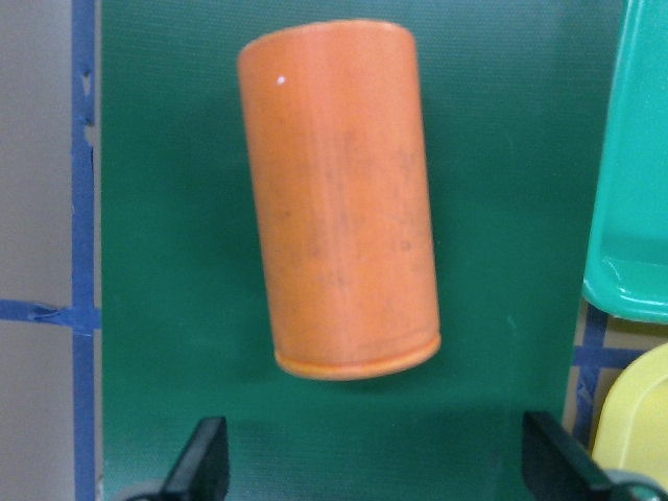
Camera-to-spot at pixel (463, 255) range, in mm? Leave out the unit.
148

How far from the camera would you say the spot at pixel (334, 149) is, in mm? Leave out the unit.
112

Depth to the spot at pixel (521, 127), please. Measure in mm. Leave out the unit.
143

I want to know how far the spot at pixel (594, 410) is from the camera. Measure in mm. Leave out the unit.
227

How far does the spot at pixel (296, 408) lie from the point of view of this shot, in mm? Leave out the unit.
156

